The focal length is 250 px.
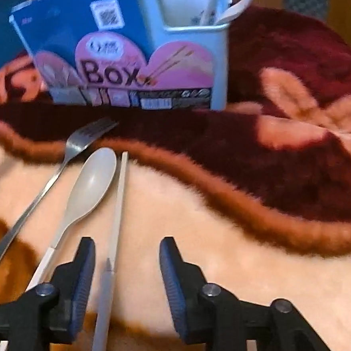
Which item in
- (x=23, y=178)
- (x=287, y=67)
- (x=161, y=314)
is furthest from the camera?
(x=287, y=67)

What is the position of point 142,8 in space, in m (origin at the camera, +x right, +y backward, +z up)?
(-0.016, -0.137, 0.113)

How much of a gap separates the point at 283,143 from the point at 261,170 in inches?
1.37

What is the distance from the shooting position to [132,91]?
0.651ft

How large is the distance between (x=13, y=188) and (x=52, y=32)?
139mm

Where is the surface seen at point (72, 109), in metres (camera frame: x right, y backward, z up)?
(-0.100, -0.224, 0.067)

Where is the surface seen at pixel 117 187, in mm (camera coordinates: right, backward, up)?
(-40, -167, -9)

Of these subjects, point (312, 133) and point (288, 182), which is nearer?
point (288, 182)

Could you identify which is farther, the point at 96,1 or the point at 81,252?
the point at 96,1

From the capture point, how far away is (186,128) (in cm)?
19.7

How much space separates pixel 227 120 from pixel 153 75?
70 mm

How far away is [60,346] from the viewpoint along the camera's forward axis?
10.7cm

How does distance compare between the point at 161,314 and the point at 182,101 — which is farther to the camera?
the point at 182,101

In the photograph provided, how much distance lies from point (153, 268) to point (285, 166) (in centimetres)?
11.6

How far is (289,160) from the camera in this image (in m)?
0.171

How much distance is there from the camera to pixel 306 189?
15.7 centimetres

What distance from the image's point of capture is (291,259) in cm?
13.2

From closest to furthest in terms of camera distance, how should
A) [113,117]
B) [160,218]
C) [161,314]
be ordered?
1. [161,314]
2. [160,218]
3. [113,117]

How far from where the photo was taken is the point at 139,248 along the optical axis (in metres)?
0.142

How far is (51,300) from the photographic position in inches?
2.62

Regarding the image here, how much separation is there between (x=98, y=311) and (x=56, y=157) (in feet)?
0.429

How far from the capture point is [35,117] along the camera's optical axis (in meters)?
0.224

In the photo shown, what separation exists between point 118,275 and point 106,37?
0.543 feet
